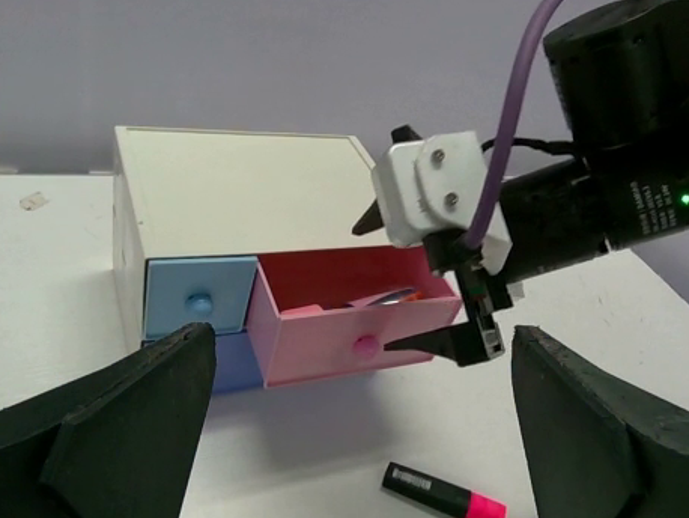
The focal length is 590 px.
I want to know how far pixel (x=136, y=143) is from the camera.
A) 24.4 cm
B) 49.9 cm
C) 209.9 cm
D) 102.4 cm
B) 49.9 cm
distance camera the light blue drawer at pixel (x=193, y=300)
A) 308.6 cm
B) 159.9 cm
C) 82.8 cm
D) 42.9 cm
D) 42.9 cm
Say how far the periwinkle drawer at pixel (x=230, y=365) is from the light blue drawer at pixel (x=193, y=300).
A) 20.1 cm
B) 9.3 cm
B) 9.3 cm
